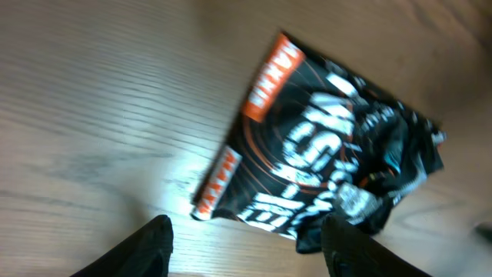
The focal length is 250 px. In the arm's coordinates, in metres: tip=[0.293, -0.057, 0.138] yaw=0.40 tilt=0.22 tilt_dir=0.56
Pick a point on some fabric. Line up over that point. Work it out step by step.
Fabric: at (328, 151)
Going straight down, the gripper lands at: (212, 109)
Gap right in the image ~ 0.098 m
Gap up in the image ~ -0.031 m
Image right, in the arm's axes = (cos(yaw), sin(yaw)) = (cos(0.40), sin(0.40)) = (0.921, 0.389)
Image up, in the arm's axes = (-sin(yaw), cos(yaw)) = (-0.389, 0.921)
Move = gap right * image right + gap up * image up = 0.098 * (0.921, 0.389) + (-0.031) * (-0.389, 0.921) = (0.102, 0.010) m
Goal = tip + move = (0.293, -0.057) + (0.102, 0.010) = (0.395, -0.047) m
Length of the move = sqrt(0.102**2 + 0.010**2) = 0.102 m
Lined up already (within 0.02 m)? 0.102 >= 0.02, so no
